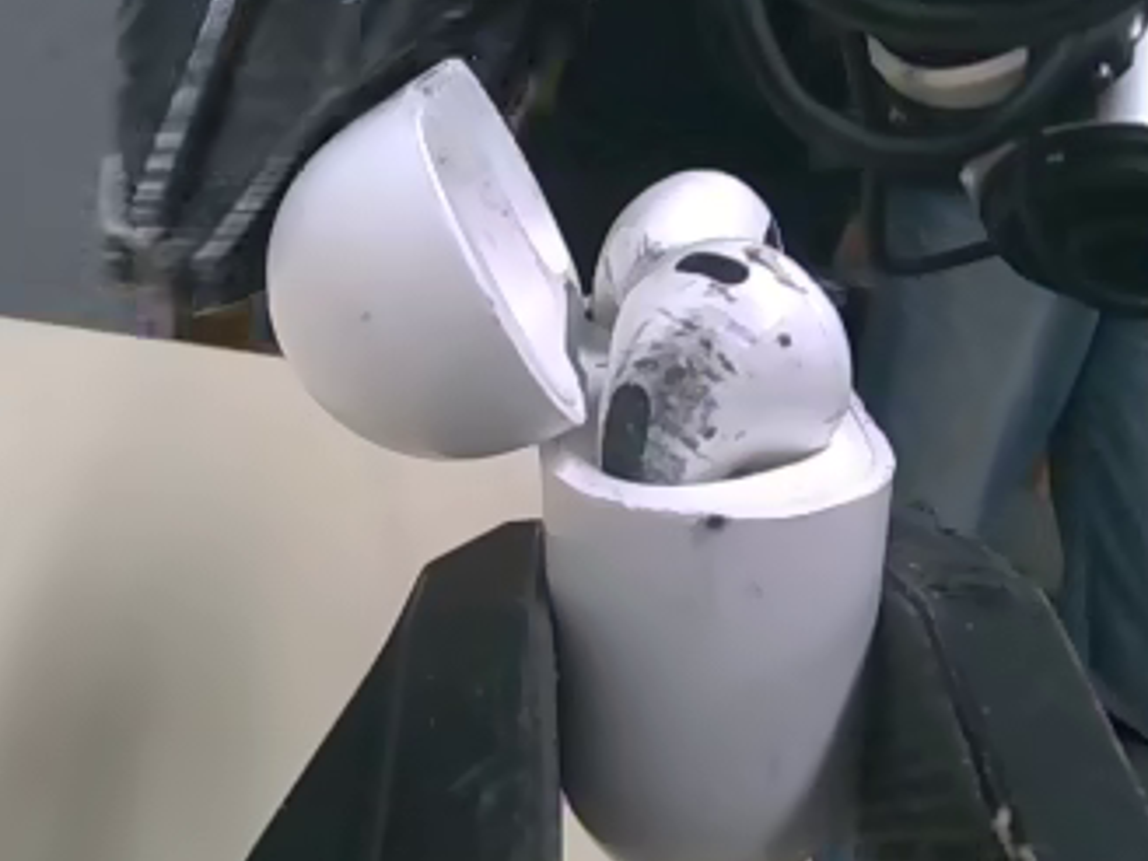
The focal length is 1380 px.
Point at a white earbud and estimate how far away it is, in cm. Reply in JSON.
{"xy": [729, 348], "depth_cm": 7.4}
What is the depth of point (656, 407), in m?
0.075
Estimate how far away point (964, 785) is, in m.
0.065
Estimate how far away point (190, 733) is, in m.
0.306
